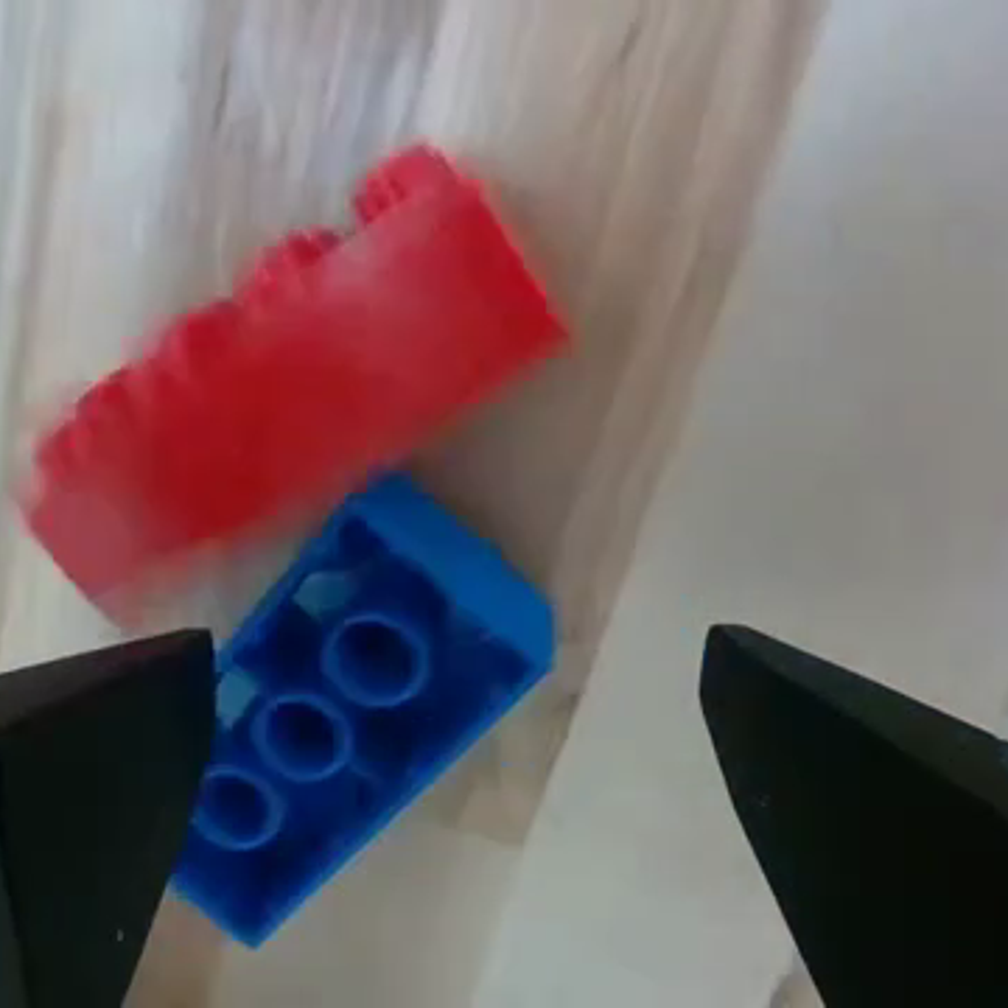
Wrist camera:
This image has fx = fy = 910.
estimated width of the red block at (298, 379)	3 cm.
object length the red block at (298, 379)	7 cm.
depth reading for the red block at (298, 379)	11 cm.
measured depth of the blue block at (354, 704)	12 cm.
